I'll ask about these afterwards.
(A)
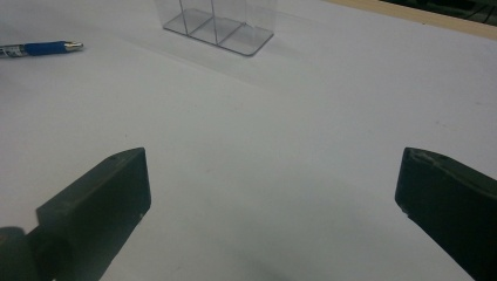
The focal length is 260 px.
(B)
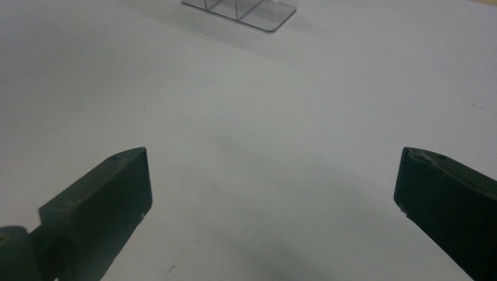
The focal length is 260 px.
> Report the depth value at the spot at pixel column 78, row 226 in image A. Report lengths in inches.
~2.3 inches.
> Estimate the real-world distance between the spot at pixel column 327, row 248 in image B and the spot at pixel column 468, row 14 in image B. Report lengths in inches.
~11.5 inches.
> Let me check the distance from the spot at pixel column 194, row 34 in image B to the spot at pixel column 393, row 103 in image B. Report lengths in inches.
~7.7 inches.
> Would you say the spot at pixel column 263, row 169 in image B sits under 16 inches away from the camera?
Yes.
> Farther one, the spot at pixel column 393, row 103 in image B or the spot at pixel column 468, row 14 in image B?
The spot at pixel column 468, row 14 in image B.
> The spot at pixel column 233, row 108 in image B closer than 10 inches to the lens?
Yes.
